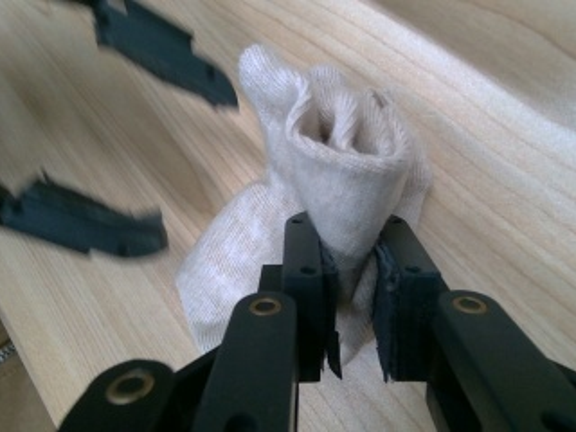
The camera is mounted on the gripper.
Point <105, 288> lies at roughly 168 mm from the camera.
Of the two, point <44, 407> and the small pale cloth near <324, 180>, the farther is point <44, 407>.
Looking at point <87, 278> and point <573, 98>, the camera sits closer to point <573, 98>.
